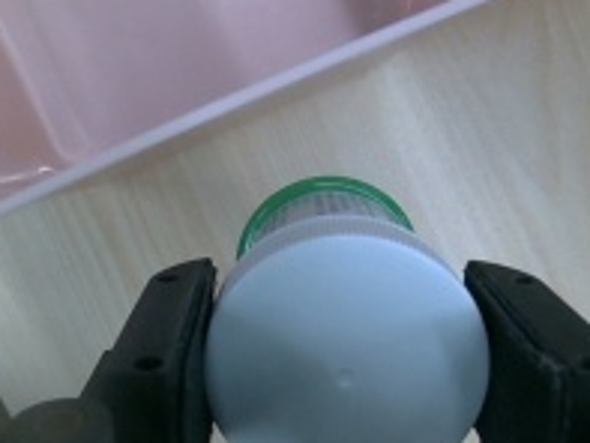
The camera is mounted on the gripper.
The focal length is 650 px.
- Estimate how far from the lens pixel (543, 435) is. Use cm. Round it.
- About 7 cm.
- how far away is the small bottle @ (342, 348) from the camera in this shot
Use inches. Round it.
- 3 in from the camera.
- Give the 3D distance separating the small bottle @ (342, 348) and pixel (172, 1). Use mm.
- Roughly 203 mm in a straight line.
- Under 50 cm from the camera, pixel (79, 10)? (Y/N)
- Y.
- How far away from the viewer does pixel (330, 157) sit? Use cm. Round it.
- Around 26 cm.
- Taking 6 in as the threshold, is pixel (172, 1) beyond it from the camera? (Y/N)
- Y.
